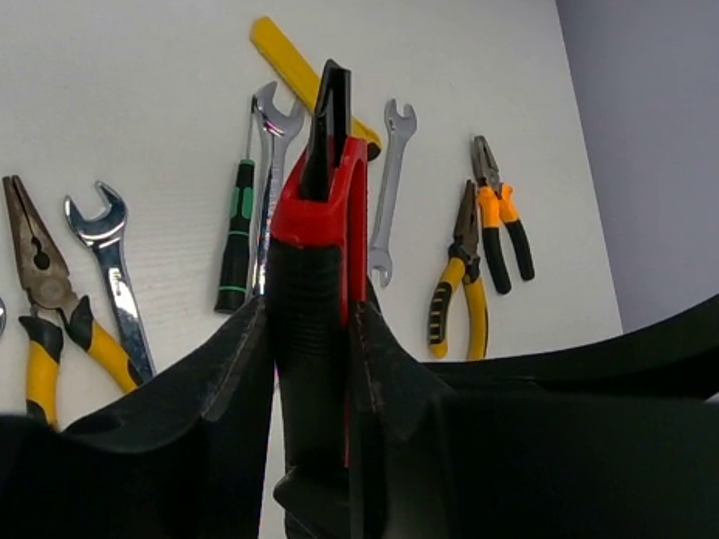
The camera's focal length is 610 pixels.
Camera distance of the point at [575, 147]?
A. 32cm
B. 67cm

B

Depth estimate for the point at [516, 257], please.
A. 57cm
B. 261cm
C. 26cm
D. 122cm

A

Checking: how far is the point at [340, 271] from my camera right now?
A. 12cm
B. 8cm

A

